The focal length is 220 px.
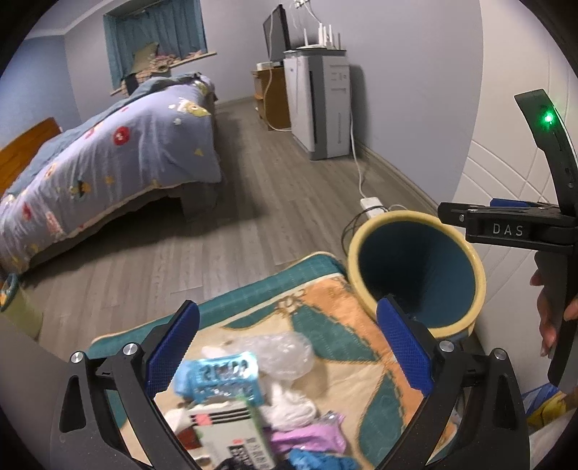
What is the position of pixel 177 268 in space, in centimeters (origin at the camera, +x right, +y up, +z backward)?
(-39.1, -10.2, -70.3)

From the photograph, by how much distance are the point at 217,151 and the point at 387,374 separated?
4.986 feet

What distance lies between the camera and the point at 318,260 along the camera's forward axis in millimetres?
370

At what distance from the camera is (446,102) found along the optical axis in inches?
18.64

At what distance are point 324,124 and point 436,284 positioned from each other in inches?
35.78

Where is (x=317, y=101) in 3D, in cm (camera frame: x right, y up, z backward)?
(13.1, 65.4, -90.9)

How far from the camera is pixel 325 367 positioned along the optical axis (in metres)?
0.251

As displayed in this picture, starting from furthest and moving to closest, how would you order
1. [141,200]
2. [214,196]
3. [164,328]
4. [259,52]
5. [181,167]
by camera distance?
[259,52], [214,196], [141,200], [181,167], [164,328]

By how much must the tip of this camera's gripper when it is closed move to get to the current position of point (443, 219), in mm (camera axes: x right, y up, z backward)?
(130, 51, -24)

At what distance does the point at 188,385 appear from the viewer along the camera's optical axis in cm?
22.1

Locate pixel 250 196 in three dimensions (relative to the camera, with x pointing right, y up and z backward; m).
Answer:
(-0.171, 0.185, -0.953)

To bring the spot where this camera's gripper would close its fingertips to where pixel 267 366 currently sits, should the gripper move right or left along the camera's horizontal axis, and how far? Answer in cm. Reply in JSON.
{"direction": "left", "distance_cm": 2.5}

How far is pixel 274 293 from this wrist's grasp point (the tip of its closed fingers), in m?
0.201

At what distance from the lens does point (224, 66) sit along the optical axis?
2.264 m

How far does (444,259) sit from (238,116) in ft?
7.688

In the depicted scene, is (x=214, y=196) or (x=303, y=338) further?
(x=214, y=196)

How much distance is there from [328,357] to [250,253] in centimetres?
50.7

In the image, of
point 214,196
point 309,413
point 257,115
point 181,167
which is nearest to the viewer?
point 309,413

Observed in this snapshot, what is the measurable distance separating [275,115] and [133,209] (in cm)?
120.8

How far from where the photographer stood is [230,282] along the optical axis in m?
0.650

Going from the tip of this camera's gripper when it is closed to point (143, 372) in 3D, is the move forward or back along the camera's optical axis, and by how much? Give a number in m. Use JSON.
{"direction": "back", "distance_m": 0.073}

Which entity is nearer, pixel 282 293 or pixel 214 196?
pixel 282 293

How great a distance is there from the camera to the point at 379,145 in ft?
3.120

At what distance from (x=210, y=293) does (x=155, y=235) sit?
0.440 meters

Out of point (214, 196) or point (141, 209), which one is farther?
point (141, 209)

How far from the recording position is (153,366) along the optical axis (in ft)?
0.201

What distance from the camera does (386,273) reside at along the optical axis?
479mm
